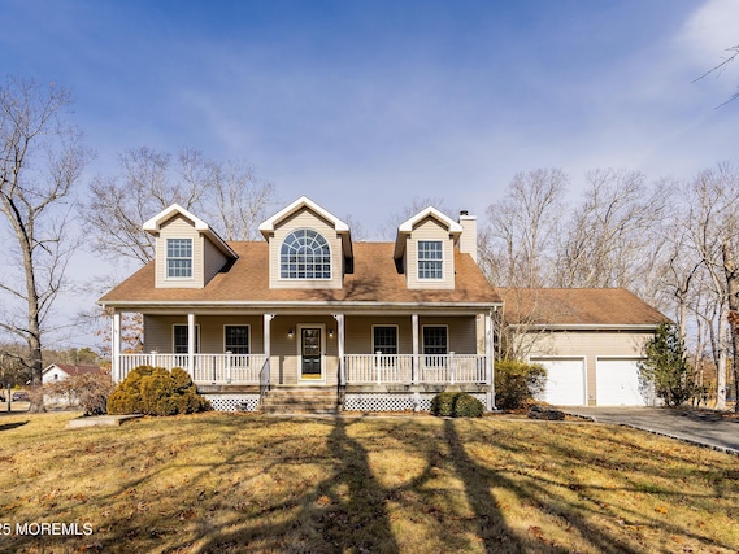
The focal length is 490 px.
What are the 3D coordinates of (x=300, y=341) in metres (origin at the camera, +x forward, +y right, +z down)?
(17.44, -2.45, 2.32)

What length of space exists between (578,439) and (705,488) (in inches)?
126

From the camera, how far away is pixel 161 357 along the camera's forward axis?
1560cm

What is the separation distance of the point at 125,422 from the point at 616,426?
12.9 m

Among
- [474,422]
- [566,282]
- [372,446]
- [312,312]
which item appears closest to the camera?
[372,446]

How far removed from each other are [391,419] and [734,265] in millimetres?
17330

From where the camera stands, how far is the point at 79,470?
27.6 ft

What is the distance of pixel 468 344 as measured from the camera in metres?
17.8

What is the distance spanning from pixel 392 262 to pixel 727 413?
528 inches

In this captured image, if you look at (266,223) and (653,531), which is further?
(266,223)

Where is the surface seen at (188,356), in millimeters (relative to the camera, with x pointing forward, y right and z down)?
(15344, -5630, 2477)

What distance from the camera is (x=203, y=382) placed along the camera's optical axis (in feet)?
50.5

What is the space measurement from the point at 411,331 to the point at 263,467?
401 inches

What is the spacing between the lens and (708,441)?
11061 mm

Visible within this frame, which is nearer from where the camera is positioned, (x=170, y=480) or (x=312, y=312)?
(x=170, y=480)

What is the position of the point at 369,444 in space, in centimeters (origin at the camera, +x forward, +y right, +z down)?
(999, 0, 344)

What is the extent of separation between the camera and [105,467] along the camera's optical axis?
334 inches

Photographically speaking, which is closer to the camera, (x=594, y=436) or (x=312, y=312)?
(x=594, y=436)

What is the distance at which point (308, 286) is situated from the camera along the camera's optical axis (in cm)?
1687

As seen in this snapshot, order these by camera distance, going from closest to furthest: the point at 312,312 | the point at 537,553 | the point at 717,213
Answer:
1. the point at 537,553
2. the point at 312,312
3. the point at 717,213

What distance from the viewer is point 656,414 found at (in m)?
16.6

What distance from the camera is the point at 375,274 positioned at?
1822 cm

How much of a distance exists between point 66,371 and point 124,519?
4823 cm
